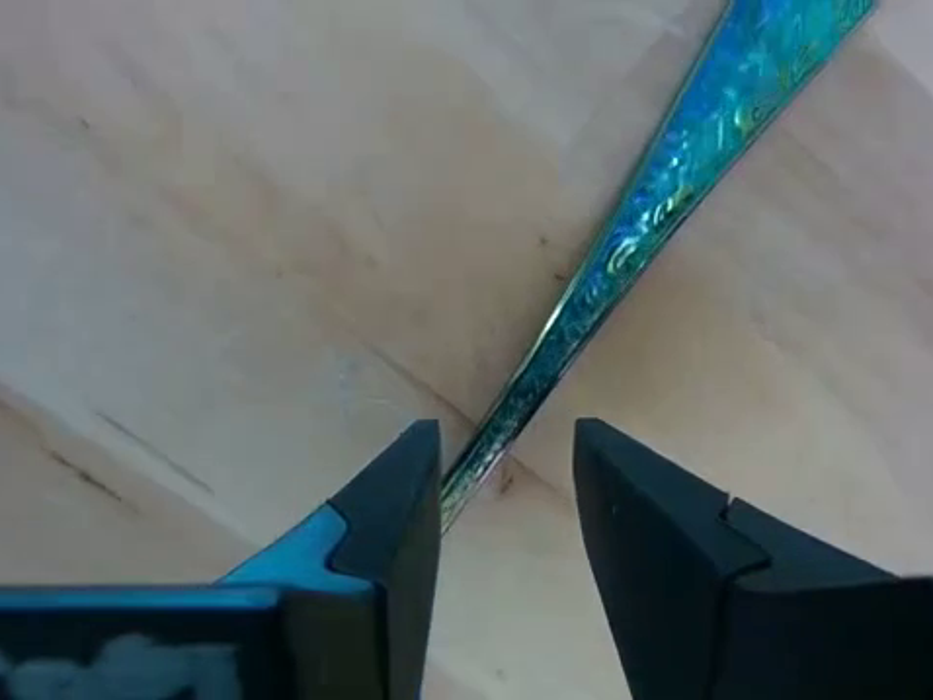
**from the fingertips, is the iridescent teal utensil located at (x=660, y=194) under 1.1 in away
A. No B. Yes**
A. No

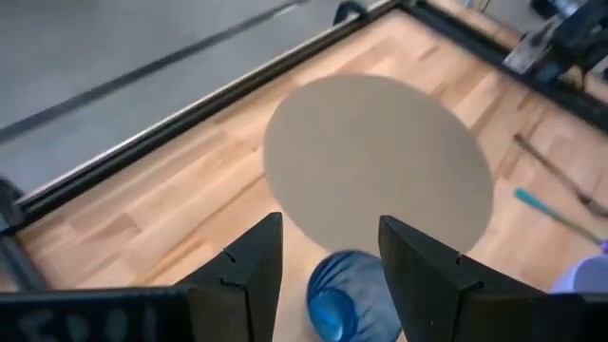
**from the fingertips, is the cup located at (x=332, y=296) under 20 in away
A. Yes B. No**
A. Yes

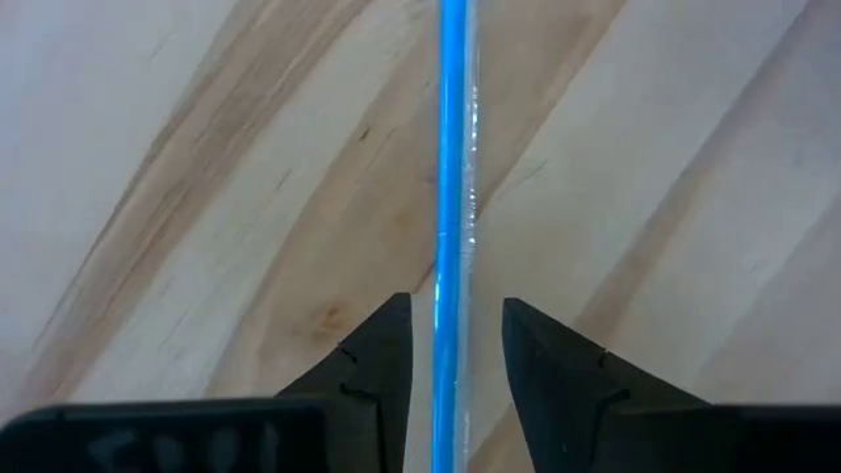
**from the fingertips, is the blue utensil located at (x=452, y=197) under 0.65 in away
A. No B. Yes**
A. No

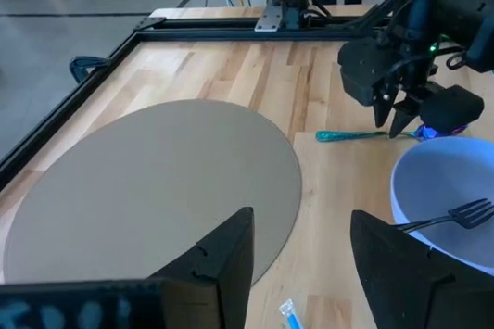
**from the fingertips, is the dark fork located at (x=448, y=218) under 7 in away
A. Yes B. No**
B. No

